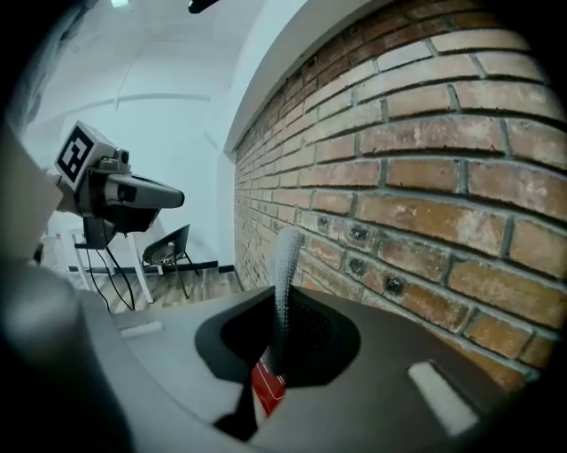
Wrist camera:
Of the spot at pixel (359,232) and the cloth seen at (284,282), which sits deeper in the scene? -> spot at pixel (359,232)
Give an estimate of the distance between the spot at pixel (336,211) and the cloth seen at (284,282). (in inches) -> 8.9
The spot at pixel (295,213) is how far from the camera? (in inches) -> 16.2
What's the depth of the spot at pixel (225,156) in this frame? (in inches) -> 51.7
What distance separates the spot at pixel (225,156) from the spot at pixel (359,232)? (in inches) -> 59.9
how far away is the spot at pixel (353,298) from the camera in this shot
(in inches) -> 9.2
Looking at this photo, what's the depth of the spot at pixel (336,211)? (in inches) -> 10.9
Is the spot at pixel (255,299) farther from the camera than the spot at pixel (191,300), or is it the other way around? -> spot at pixel (191,300)
